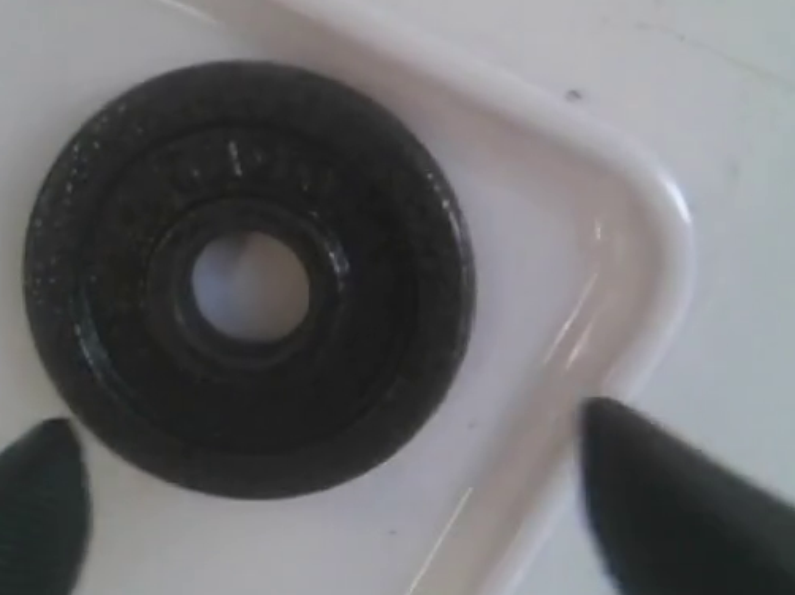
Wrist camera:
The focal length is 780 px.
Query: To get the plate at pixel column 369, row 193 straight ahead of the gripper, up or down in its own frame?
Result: It's up in the gripper's frame.
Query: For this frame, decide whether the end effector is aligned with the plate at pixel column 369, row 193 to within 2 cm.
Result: No
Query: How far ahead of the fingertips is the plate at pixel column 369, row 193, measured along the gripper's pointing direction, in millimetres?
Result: 50 mm more.
